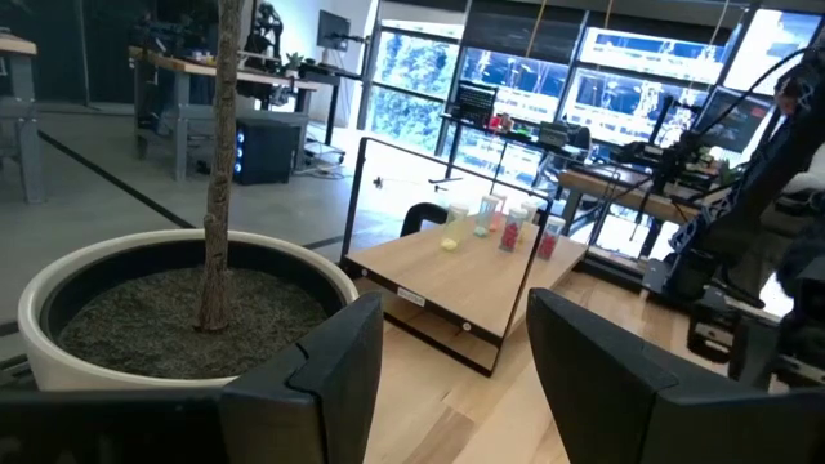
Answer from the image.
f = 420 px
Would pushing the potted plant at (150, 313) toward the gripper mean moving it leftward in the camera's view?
no
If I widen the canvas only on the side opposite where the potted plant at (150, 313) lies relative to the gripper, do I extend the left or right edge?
right
